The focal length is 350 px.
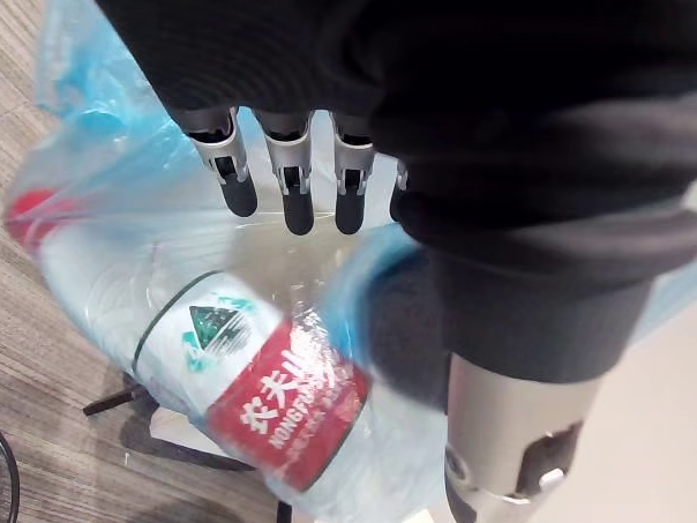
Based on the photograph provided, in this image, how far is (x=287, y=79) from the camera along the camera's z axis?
0.07 metres

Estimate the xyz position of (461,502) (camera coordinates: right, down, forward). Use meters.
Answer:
(0.032, 0.069, 0.095)

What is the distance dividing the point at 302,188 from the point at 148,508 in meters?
0.78

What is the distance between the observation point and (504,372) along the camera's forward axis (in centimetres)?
7.0

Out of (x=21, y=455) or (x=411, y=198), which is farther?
(x=21, y=455)

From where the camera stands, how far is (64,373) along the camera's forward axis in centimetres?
61.9

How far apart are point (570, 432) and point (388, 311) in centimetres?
9.7

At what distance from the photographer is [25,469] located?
1.718 ft

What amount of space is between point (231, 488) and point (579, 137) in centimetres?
99.6

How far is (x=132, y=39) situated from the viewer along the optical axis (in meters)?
0.07

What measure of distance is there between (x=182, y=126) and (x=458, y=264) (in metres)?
0.09

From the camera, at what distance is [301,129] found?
126 millimetres

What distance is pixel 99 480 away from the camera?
23.71 inches

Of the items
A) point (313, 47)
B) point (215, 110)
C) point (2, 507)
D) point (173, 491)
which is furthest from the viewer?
point (173, 491)

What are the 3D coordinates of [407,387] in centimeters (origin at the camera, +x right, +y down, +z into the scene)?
(2.9, 6.3, 16.9)

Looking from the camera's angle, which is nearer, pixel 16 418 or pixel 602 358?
pixel 602 358

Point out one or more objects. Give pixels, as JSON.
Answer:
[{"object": "red label", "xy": [292, 411]}]

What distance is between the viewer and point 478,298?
2.58 inches
